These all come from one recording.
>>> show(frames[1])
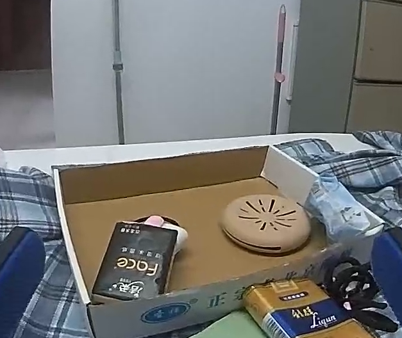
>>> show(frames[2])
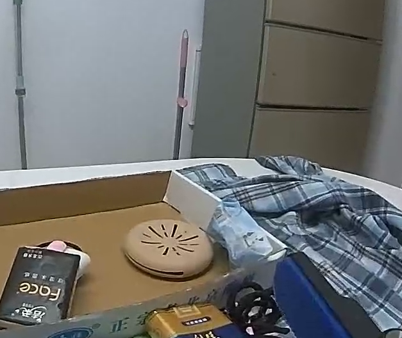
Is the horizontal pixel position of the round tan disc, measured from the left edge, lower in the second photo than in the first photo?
yes
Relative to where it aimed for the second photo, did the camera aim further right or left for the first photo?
left
